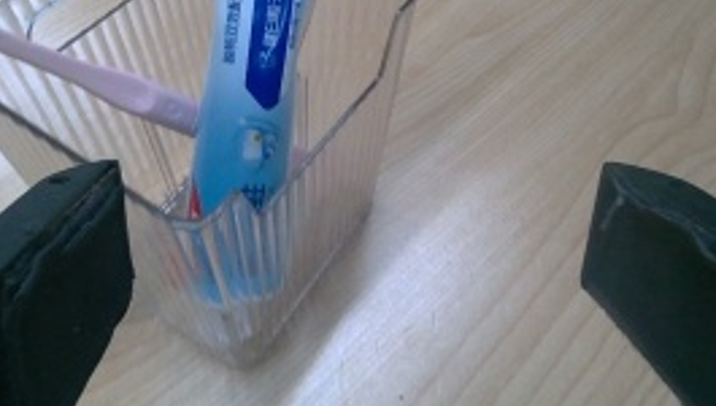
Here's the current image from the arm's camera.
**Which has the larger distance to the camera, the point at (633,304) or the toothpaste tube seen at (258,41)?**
I'd go with the toothpaste tube seen at (258,41).

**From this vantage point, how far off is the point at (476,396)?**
Its depth is about 21.6 cm.

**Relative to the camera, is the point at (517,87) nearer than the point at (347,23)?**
no

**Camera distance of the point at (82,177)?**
Looks like 9.0 cm.

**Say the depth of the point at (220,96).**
16.9 cm.

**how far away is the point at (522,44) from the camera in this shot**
About 33.2 cm.

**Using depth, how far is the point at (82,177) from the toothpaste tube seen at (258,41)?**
Roughly 8.6 cm.

